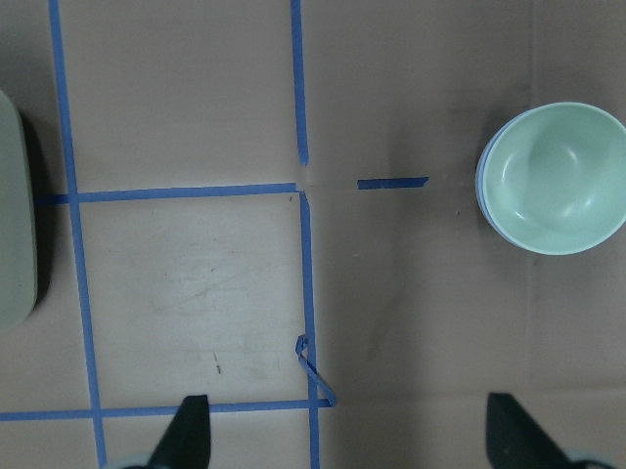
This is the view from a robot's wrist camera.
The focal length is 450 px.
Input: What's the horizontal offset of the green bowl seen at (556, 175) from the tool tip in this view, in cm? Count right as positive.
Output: +23.3
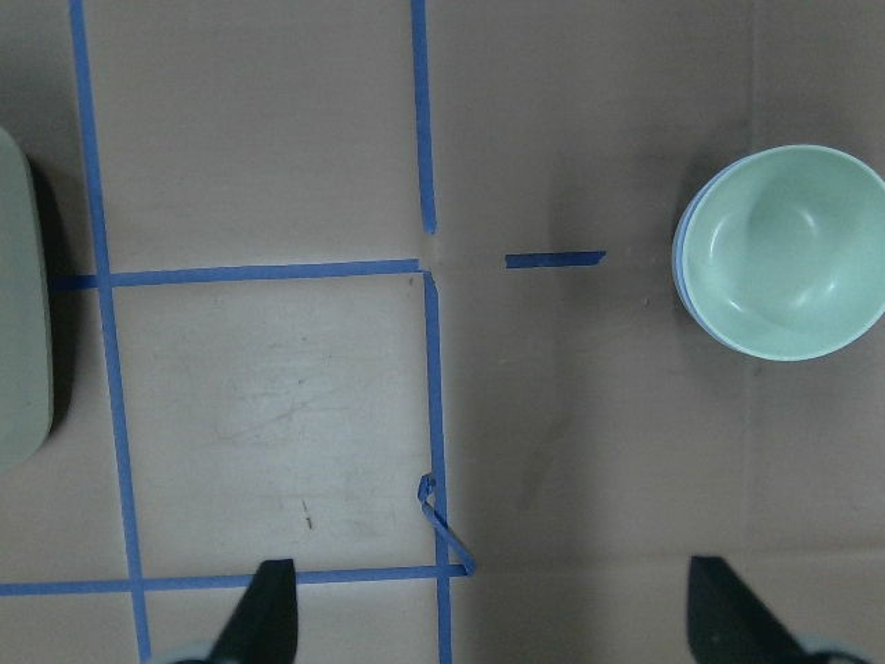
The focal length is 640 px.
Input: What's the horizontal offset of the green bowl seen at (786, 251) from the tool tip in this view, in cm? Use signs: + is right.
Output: +23.4
